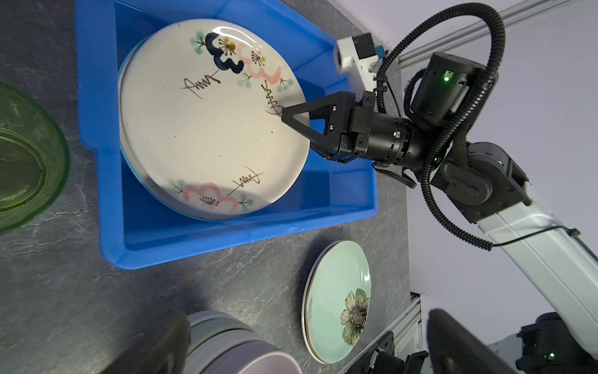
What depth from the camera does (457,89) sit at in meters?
0.242

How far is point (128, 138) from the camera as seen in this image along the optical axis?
8.12 inches

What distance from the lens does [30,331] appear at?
0.196 meters

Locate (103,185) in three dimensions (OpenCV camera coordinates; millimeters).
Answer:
(-124, -1, 154)

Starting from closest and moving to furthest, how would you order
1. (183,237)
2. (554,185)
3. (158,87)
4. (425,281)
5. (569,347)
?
(183,237)
(158,87)
(569,347)
(554,185)
(425,281)

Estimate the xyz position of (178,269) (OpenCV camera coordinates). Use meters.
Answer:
(-0.137, 0.088, 0.274)

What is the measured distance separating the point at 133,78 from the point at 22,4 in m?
0.098

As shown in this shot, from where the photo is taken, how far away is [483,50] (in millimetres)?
654

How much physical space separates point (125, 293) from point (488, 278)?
0.805 meters

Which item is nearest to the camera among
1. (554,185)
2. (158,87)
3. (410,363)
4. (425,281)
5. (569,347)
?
(158,87)

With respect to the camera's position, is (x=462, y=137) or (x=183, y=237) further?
(x=462, y=137)

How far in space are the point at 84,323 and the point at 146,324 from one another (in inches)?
1.98

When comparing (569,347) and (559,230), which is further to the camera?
(569,347)

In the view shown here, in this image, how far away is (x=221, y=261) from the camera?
0.311 metres

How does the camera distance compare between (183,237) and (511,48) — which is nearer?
(183,237)

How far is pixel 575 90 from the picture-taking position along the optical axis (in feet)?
1.746

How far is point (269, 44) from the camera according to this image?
1.060ft

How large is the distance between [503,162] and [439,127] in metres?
0.076

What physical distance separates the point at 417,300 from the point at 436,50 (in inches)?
28.65

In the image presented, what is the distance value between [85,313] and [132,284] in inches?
1.50

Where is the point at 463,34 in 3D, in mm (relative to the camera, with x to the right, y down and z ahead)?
(465, -401, 672)

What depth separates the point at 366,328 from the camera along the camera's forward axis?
21.33 inches

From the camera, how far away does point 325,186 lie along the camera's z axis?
0.453 m
